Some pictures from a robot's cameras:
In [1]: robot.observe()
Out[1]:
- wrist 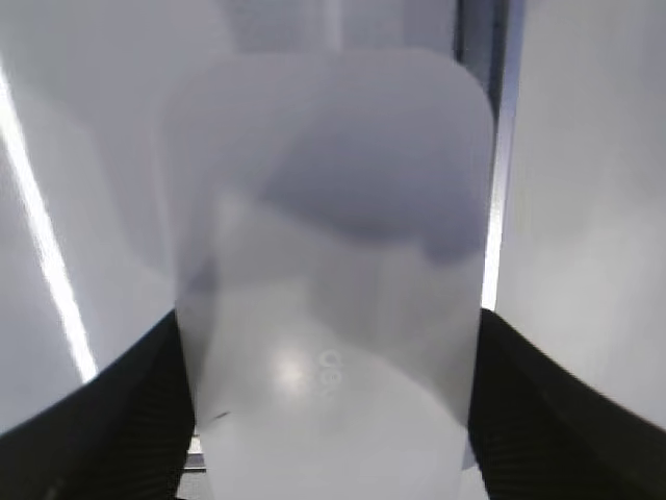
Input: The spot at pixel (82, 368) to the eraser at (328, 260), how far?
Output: They're about 6.1 in apart.
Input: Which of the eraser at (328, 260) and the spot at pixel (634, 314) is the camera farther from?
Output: The spot at pixel (634, 314) is further.
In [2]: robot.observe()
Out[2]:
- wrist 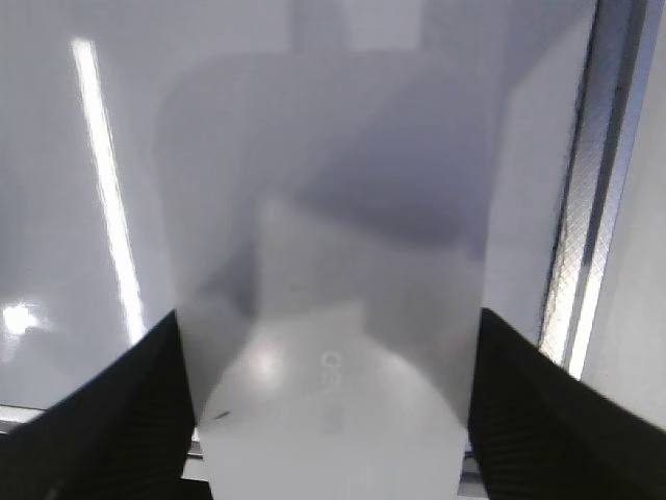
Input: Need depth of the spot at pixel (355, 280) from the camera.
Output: That's 3.9 in.
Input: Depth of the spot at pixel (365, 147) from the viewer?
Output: That's 3.7 in.
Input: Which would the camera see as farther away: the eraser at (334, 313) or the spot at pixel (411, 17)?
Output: The spot at pixel (411, 17), it's more distant.
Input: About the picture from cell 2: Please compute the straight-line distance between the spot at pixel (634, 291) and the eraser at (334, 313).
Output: Roughly 5.9 in in a straight line.
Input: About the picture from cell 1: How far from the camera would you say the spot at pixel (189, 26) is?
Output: 5.8 in from the camera.
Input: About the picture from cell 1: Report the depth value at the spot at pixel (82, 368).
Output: Estimated at 8.1 in.
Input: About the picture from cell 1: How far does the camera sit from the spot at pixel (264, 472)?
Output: The depth is 4.7 in.
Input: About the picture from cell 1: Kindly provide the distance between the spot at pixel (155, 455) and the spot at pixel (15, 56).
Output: It's about 5.1 in.
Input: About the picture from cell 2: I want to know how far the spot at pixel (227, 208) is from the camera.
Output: 3.8 in or so.
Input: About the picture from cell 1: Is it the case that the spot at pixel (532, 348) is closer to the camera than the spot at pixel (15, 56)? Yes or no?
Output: Yes
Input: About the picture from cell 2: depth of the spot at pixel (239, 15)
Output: Its depth is about 6.8 in.
